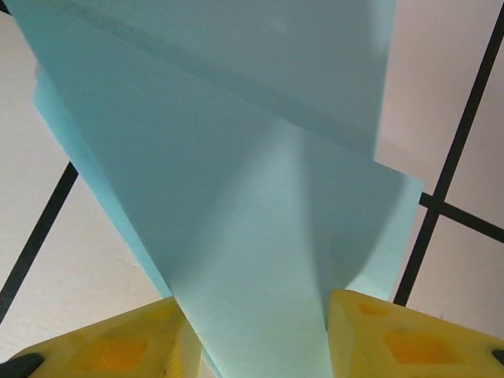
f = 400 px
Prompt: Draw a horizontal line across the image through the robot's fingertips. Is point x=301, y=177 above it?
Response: Yes.

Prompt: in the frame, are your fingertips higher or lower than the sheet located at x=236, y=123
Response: In the frame, the fingertips appear lower than the sheet located at x=236, y=123.

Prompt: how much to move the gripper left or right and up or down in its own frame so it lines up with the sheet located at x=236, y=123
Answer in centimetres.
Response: It's 0.7 cm left and 3.4 cm up.

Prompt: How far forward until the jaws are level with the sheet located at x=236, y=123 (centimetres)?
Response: 3.7 cm forward.

